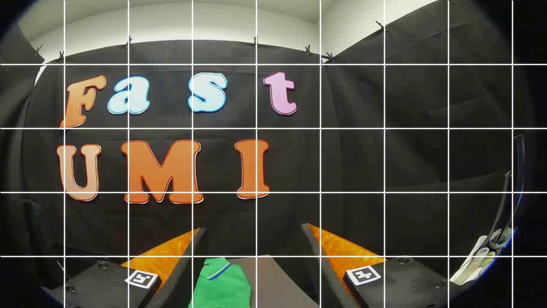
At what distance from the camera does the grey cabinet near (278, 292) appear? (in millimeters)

339 millimetres.

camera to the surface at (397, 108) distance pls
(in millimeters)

952 millimetres.

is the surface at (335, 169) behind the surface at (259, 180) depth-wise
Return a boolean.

True

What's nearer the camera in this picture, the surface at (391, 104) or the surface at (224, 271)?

The surface at (224, 271).

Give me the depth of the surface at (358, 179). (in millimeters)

1184 millimetres.

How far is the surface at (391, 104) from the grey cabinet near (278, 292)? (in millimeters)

1174 millimetres.

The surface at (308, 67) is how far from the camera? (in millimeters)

1353 millimetres.

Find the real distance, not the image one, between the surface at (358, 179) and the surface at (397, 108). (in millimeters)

564 millimetres.

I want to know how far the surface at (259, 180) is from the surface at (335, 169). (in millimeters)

536 millimetres.

